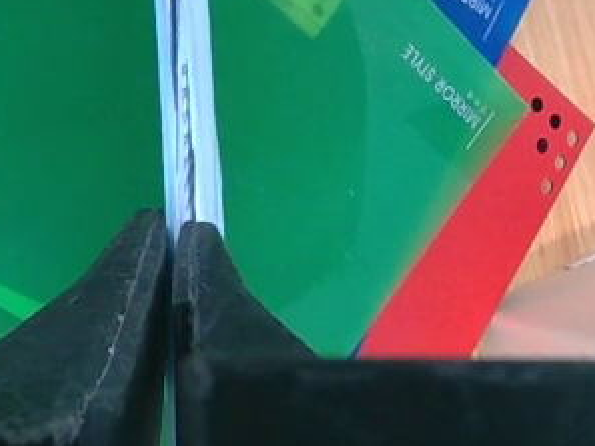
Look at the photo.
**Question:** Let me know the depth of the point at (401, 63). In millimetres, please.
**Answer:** roughly 382 millimetres

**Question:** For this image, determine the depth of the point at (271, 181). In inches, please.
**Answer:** roughly 14.3 inches

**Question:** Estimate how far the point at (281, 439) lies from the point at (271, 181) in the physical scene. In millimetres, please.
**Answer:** roughly 331 millimetres

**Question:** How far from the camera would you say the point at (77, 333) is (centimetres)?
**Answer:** roughly 9.0 centimetres

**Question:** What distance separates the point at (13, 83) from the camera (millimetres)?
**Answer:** roughly 310 millimetres

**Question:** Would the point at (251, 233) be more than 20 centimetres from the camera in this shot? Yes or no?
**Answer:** yes

